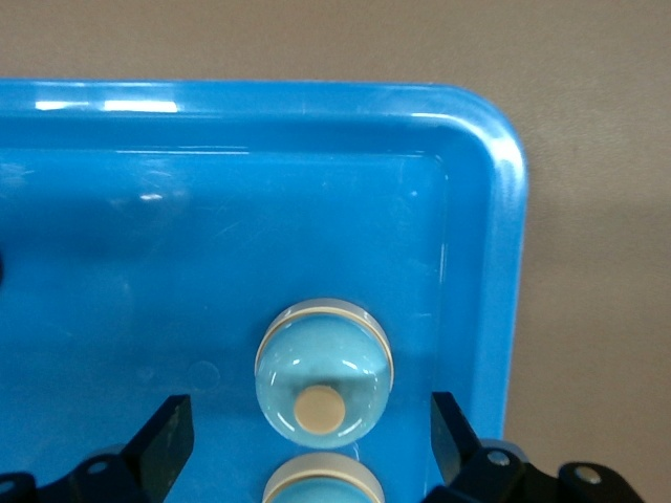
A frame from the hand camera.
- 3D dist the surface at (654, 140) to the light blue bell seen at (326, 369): 174 millimeters
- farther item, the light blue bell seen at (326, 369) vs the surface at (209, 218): The surface at (209, 218)
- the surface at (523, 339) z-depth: 195 millimeters
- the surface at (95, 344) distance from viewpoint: 199 millimeters
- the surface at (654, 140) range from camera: 178 millimeters
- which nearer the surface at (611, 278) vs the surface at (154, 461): The surface at (154, 461)
